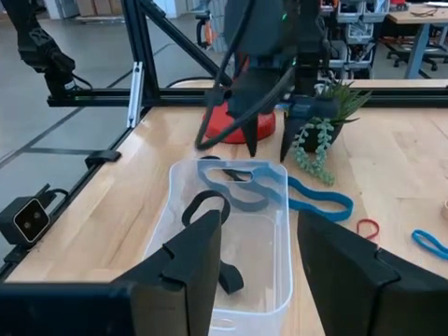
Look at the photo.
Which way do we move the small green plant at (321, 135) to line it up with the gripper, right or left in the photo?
Left
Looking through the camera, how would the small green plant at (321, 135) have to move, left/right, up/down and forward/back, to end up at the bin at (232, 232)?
Left by 137 mm; down by 131 mm; back by 86 mm
